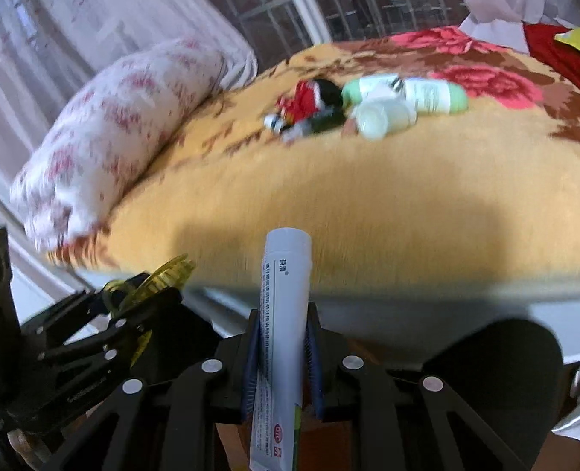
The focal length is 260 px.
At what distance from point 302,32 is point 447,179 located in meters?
0.817

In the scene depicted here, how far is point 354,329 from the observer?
335mm

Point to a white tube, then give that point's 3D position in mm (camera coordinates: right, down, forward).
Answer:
[278,339], at (-4, 41, 99)

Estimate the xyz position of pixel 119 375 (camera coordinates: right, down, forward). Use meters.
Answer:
(-0.083, 0.067, 0.094)

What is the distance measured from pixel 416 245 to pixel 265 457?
14.3cm

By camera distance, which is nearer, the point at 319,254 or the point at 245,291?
the point at 319,254

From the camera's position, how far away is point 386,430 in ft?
0.156

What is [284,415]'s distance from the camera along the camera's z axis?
0.085 metres

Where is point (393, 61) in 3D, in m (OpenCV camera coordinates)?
(0.219, -0.372, 0.435)

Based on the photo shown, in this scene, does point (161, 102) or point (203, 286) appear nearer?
point (203, 286)

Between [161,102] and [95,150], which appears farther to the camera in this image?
[161,102]

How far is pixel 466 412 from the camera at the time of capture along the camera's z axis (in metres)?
0.048

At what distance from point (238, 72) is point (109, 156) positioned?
50.0cm

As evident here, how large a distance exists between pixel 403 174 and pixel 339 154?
6.7cm

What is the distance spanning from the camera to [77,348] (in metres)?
0.095

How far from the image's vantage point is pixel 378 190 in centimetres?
17.7

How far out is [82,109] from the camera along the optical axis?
36.5 cm

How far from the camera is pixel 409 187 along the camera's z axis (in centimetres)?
16.7
